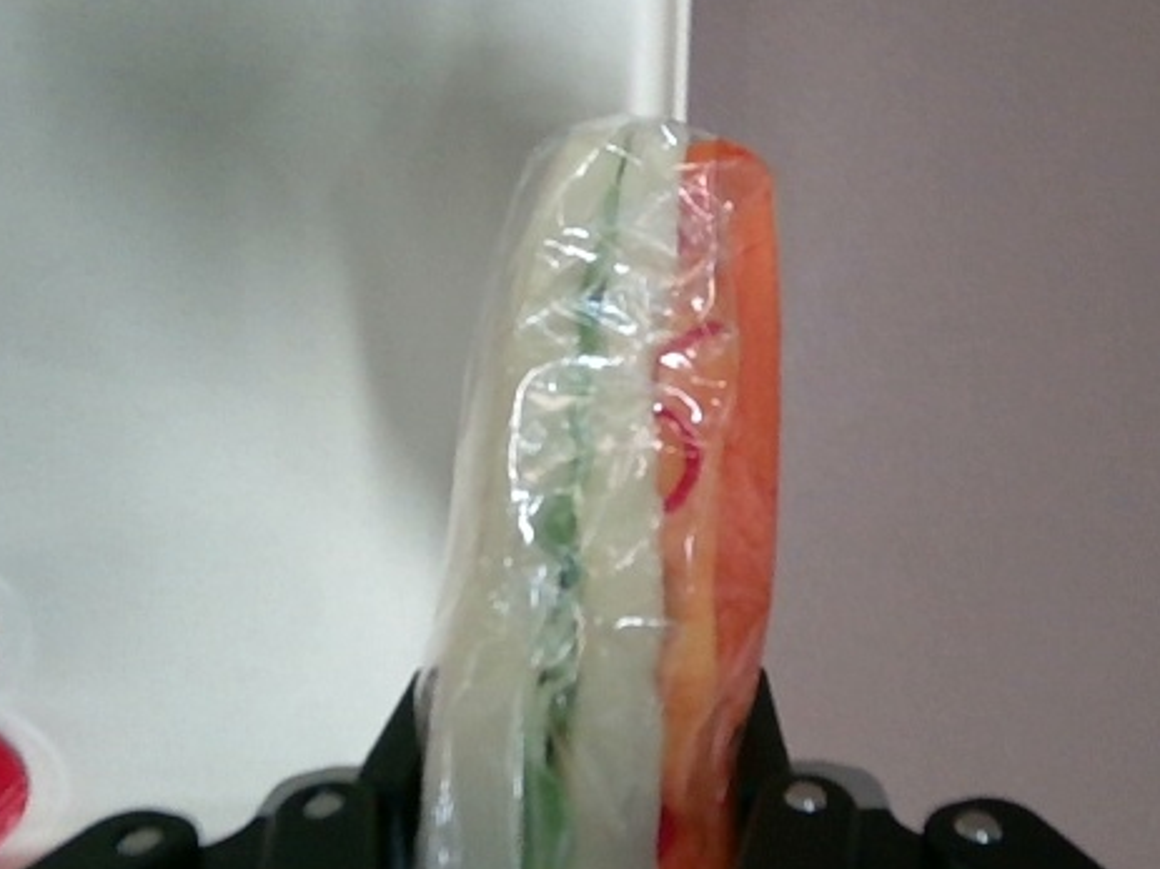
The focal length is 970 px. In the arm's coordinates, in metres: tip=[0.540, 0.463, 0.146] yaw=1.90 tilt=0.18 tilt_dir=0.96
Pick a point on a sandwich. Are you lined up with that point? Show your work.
Sandwich: at (610, 529)
Going straight down, the gripper lands at: (596, 708)
Gap right in the image: about 0.002 m
Gap up in the image: about 0.042 m
Image right, in the arm's axes = (cos(yaw), sin(yaw)) = (cos(1.90), sin(1.90)) = (-0.323, 0.946)
Image up, in the arm's axes = (-sin(yaw), cos(yaw)) = (-0.946, -0.323)
Move = gap right * image right + gap up * image up = 0.002 * (-0.323, 0.946) + 0.042 * (-0.946, -0.323) = (-0.040, -0.012) m
Target = tip + move = (0.540, 0.463) + (-0.040, -0.012) = (0.500, 0.451) m
Distance to move = sqrt((-0.040)^2 + (-0.012)^2) = 0.042 m
Lined up (within 0.02 m)? 0.042 >= 0.02, so no
